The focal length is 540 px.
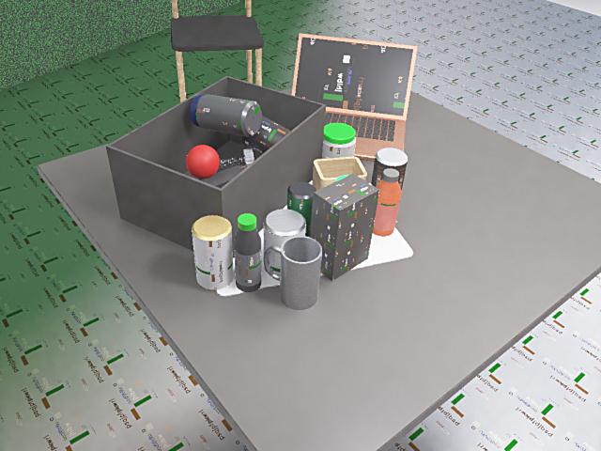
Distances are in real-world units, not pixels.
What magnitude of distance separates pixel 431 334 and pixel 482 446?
2.681 ft

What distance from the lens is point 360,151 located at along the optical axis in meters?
1.328

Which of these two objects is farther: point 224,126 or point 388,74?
point 388,74

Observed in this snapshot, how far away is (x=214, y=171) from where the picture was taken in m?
1.051

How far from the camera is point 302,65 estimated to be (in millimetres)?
1481

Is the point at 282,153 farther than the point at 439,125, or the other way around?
the point at 439,125

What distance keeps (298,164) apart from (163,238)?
0.314 meters

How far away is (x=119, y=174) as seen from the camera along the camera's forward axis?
1023mm

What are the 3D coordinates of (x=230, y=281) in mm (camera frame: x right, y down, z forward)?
(-124, 99, 966)

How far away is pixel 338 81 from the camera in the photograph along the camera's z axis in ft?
4.836

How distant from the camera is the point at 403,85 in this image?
1.454 metres

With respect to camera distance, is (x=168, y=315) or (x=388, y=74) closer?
(x=168, y=315)

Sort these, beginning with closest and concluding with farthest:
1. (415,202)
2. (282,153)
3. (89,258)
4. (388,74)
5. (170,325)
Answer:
1. (170,325)
2. (282,153)
3. (415,202)
4. (388,74)
5. (89,258)

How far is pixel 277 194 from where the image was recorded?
43.46 inches

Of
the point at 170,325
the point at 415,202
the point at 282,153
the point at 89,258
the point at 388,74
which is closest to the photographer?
the point at 170,325

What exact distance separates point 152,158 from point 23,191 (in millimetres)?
1537

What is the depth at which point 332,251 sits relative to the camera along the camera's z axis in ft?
3.115

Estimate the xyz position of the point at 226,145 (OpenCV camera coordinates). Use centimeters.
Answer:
(-18.2, -19.8, 134.1)

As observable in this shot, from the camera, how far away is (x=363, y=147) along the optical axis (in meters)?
1.346

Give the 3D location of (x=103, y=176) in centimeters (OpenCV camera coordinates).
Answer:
(-44.3, -11.1, 122.3)

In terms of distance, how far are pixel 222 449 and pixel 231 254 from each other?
2.611 feet

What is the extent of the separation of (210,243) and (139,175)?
219 millimetres

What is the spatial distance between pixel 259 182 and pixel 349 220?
199 millimetres
